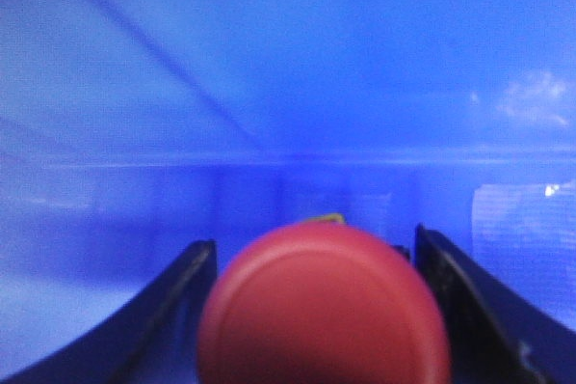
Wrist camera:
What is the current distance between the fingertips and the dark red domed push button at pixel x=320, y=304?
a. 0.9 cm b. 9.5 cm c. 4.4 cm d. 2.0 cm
c
